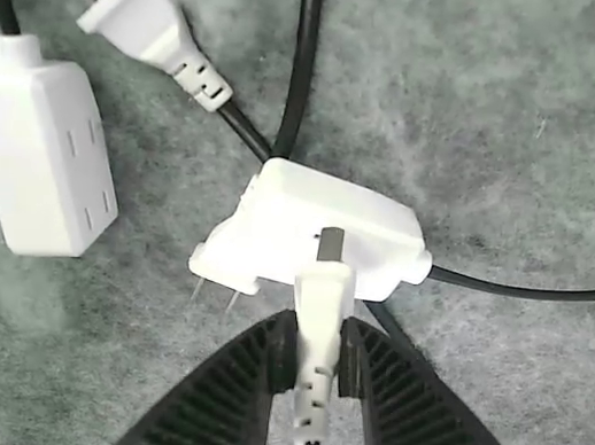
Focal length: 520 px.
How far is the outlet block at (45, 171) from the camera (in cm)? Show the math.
Physical size ≈ 5.7 cm
Edges: (20, 36), (62, 255)
Apparent size = √((62 − 20)² + (255 − 36)²) = 223 px
Distance = focal length × physical size ÷ apparent size = 520 × 5.7 ÷ 223 = 13.3 cm
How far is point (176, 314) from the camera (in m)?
0.19
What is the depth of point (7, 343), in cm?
19.9
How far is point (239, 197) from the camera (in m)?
0.17
